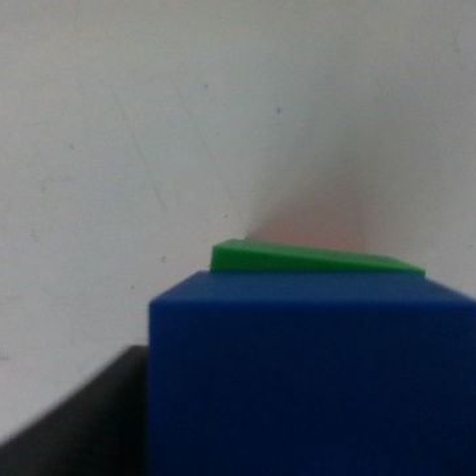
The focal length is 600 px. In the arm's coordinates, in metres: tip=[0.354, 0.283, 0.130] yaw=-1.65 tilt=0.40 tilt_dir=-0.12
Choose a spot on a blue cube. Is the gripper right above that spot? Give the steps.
Blue cube: at (315, 385)
Going straight down, the gripper lands at: (300, 402)
Offset right in the picture ≈ 0.002 m
Offset up in the picture ≈ 0.006 m
Picture right, in the arm's axes = (cos(yaw), sin(yaw)) = (cos(-1.65), sin(-1.65)) = (-0.079, -0.997)
Picture up, in the arm's axes = (-sin(yaw), cos(yaw)) = (0.997, -0.079)
Move = offset right × picture right + offset up × picture up = 0.002 × (-0.079, -0.997) + 0.006 × (0.997, -0.079) = (0.006, -0.002) m
Target = tip + move = (0.354, 0.283) + (0.006, -0.002) = (0.360, 0.281) m
Length of the move = √(0.006² + (-0.002)²) = 0.006 m
Lined up (within 0.02 m)? 0.006 < 0.02, so yes
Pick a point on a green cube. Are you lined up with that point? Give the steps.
Green cube: at (312, 258)
Going straight down, the gripper lands at: (300, 402)
Offset right in the picture ≈ 0.011 m
Offset up in the picture ≈ 0.031 m
Picture right, in the arm's axes = (cos(yaw), sin(yaw)) = (cos(-1.65), sin(-1.65)) = (-0.079, -0.997)
Picture up, in the arm's axes = (-sin(yaw), cos(yaw)) = (0.997, -0.079)
Move = offset right × picture right + offset up × picture up = 0.011 × (-0.079, -0.997) + 0.031 × (0.997, -0.079) = (0.030, -0.013) m
Target = tip + move = (0.354, 0.283) + (0.030, -0.013) = (0.384, 0.270) m
Length of the move = √(0.030² + (-0.013)²) = 0.033 m
Lined up (within 0.02 m)? 0.033 ≥ 0.02, so no
